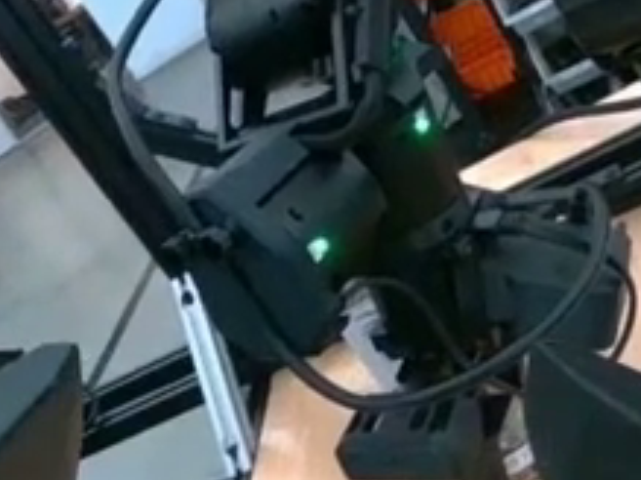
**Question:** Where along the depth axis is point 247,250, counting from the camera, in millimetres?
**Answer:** 345 mm

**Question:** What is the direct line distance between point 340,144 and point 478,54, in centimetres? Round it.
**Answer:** 237 cm

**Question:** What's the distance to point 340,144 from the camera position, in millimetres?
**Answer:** 367 mm

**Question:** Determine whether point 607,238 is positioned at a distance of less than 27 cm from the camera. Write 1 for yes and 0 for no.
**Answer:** 0

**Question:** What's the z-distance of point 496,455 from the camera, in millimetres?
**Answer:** 455 mm

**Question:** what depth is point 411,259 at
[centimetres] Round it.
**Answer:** 41 cm

